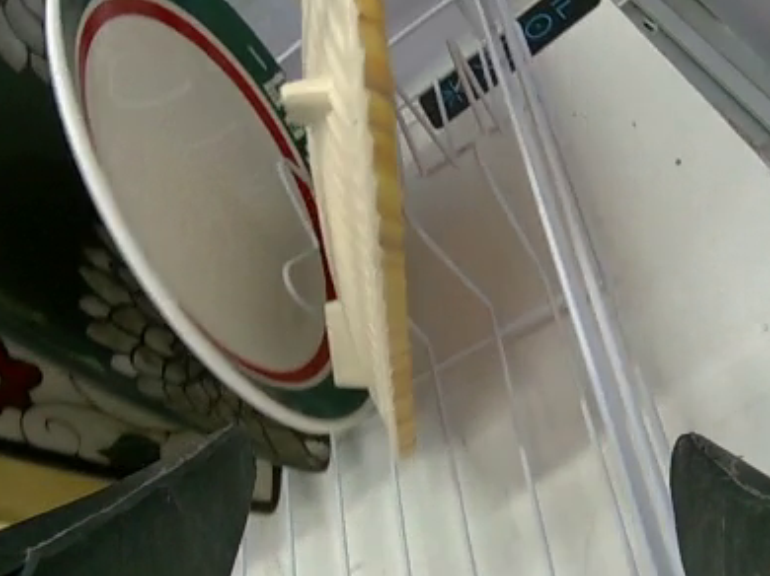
To be in line with the plate at (186, 152), the fingertips should slide 108 mm to the left.
For the fingertips to be even with the plate at (186, 152), the arm must advance 159 mm.
